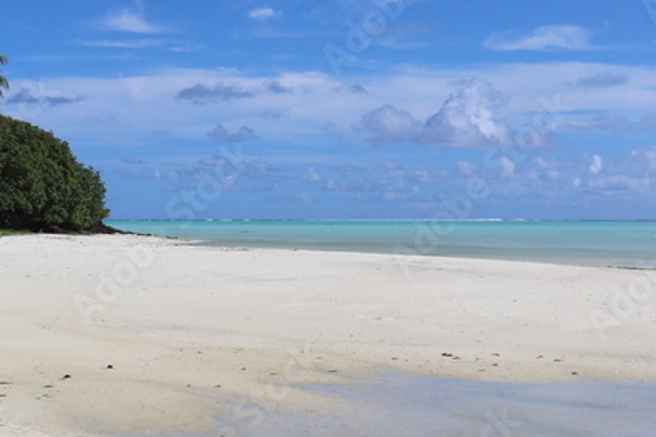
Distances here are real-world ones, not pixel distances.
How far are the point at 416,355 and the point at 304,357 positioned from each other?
1.96 meters

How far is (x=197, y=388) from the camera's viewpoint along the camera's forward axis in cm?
1272

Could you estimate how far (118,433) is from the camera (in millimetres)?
10039

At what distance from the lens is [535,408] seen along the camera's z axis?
12.2 metres

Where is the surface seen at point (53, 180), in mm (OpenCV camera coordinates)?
(-19769, -2706, 66856)

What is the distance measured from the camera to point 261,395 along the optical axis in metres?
12.5

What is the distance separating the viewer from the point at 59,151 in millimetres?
75534

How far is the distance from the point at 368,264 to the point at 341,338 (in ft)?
64.2

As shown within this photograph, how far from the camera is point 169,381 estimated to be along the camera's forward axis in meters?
13.0

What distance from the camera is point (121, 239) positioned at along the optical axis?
62.4 m

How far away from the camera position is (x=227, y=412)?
37.4ft

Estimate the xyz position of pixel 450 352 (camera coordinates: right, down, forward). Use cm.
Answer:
(213, 235, 1635)

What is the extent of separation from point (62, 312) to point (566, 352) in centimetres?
1037

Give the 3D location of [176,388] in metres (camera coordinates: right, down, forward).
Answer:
(-2.06, 2.31, 12.60)

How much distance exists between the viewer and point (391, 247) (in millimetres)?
65410
